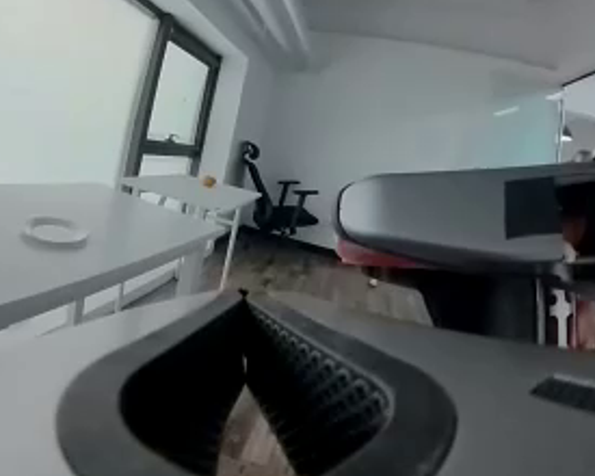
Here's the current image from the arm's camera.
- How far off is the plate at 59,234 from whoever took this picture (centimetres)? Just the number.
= 64
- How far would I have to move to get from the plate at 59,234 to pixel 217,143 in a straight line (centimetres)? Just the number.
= 222
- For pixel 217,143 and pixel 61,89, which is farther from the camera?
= pixel 217,143
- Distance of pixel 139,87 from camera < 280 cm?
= yes
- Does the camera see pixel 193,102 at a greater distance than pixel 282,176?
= no
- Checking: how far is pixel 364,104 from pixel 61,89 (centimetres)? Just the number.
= 299
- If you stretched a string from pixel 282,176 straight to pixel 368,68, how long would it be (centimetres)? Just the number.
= 157
